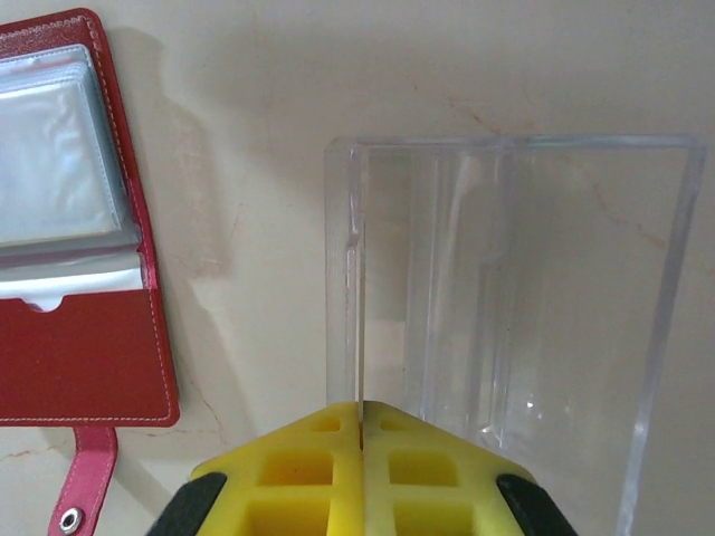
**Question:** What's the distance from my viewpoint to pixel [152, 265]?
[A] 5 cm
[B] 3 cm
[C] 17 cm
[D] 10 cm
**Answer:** C

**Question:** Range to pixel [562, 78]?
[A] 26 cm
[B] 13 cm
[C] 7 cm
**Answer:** B

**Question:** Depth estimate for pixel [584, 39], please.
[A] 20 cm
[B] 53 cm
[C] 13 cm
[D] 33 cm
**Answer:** C

